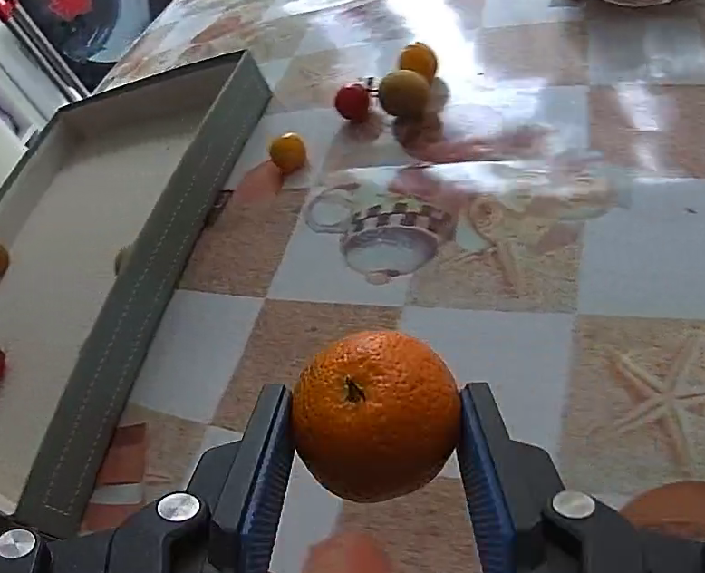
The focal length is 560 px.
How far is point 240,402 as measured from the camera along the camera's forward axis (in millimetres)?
218

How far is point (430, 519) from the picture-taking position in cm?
16.5

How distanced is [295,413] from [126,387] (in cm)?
15.9

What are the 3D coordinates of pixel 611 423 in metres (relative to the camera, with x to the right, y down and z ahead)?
(0.081, 0.044, 0.159)

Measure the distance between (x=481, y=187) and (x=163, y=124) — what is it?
0.250 m

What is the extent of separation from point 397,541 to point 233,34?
1.355 ft

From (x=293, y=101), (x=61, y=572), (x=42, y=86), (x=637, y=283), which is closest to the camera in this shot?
(x=61, y=572)

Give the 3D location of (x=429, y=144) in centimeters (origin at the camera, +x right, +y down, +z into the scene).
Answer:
(3.7, -6.8, 26.1)

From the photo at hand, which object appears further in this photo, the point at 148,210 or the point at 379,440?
the point at 148,210

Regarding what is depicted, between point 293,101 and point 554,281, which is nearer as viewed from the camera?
point 554,281

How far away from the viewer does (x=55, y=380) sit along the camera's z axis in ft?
0.867

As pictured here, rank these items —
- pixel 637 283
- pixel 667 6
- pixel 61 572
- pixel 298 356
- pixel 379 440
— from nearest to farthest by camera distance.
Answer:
pixel 61 572 < pixel 379 440 < pixel 637 283 < pixel 298 356 < pixel 667 6

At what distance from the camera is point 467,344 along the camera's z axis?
19.6cm

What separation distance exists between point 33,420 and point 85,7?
1140 mm

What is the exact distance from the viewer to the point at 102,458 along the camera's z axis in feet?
0.742

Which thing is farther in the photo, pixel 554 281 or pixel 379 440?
pixel 554 281

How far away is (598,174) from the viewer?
0.697 feet

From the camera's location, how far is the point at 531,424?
0.170 metres

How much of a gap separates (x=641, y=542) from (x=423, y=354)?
0.192ft

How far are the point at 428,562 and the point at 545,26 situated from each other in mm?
280

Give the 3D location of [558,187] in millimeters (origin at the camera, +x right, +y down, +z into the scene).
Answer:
(85, -41, 217)

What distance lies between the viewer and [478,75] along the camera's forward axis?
27.7 centimetres

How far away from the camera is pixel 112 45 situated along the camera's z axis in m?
1.162
